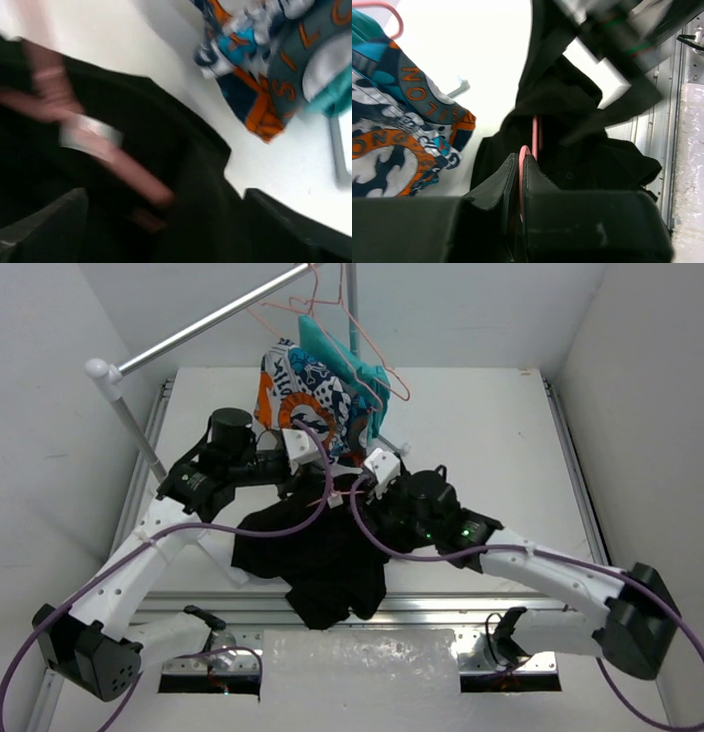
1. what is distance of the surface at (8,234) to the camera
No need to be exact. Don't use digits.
nine centimetres
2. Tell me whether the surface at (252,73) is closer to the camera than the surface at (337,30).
no
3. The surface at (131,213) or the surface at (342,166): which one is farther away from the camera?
the surface at (342,166)
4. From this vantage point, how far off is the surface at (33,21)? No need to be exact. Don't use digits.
forty-one centimetres
